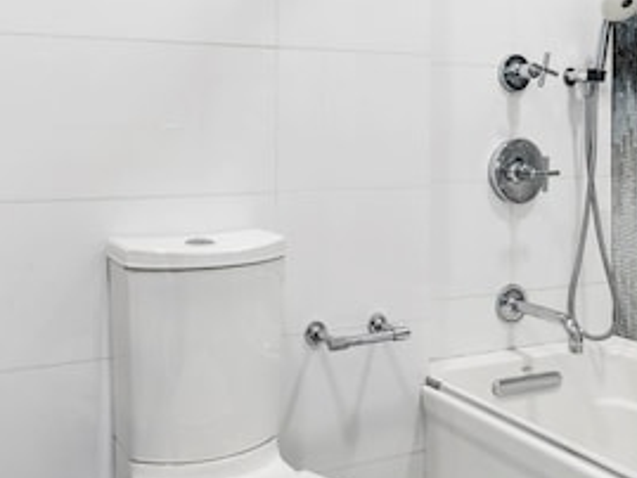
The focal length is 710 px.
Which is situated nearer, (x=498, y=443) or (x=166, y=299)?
(x=166, y=299)

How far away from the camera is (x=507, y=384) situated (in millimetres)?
1867

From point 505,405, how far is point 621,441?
30 centimetres

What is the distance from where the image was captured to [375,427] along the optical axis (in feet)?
5.55

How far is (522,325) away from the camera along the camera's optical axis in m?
2.05

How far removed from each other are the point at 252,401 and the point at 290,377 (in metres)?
0.21

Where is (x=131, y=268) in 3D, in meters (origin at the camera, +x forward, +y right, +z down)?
(1.23, -0.33, 0.05)

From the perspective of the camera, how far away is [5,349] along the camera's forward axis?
48.9 inches

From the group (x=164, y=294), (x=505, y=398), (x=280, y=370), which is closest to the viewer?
(x=164, y=294)

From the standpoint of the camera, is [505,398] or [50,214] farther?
[505,398]

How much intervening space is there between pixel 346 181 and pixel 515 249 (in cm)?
64

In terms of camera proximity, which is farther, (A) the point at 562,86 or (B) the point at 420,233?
(A) the point at 562,86

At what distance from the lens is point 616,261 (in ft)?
7.21

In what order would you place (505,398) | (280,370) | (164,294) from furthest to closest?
(505,398), (280,370), (164,294)

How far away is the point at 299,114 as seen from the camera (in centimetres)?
150

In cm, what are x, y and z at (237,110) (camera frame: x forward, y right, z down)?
(142, -17, -26)

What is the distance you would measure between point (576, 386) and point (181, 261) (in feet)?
3.98

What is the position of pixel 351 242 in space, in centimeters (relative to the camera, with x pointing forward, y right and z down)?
(161, 6, 0)

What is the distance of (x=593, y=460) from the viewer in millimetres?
1418

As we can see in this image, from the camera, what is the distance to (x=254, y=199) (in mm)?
1471

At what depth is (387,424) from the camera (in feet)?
5.61

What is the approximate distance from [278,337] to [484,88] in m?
0.93

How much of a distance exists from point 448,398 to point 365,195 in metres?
0.49
